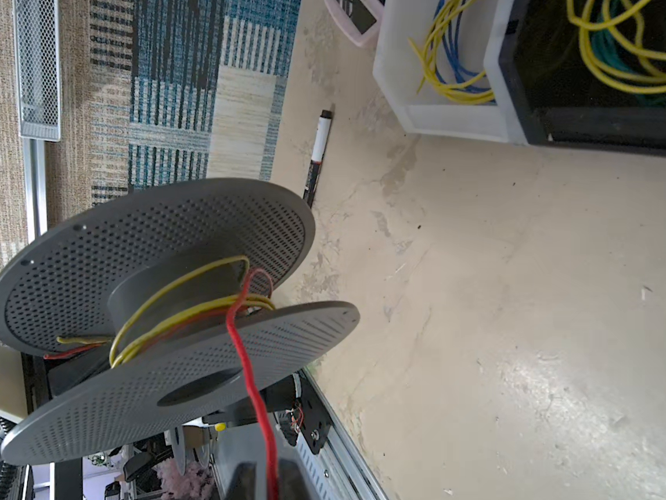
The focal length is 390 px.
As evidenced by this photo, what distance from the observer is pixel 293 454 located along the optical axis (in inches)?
25.10

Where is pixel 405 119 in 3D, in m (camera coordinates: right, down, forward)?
(0.061, -0.110, 0.374)

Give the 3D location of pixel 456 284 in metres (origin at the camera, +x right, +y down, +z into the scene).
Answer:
(0.107, 0.030, 0.378)

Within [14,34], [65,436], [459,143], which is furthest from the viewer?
[14,34]

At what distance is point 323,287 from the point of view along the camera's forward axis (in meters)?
0.567

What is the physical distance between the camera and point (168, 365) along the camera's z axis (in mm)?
153

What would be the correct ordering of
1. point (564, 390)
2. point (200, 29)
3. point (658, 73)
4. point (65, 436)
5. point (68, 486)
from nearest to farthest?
1. point (65, 436)
2. point (658, 73)
3. point (564, 390)
4. point (200, 29)
5. point (68, 486)

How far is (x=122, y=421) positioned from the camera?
19.1cm

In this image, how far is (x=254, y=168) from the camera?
30.80 inches

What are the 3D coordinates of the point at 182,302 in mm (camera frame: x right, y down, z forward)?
(-79, 25, 193)

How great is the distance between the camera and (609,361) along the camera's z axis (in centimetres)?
28.1

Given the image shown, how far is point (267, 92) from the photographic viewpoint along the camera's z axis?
28.78 inches

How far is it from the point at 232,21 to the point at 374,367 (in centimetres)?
56.4

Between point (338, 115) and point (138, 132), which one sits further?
point (138, 132)

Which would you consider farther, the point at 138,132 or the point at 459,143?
the point at 138,132

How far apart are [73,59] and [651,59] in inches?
26.32

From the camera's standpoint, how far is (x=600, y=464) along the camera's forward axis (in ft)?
0.933

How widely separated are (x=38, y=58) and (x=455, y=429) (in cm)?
66.1

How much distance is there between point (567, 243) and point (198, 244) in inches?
9.92

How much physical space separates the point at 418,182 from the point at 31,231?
24.15 inches

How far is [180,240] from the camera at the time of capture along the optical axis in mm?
192

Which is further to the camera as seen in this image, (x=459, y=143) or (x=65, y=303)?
(x=459, y=143)

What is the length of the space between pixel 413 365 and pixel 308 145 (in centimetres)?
34.1
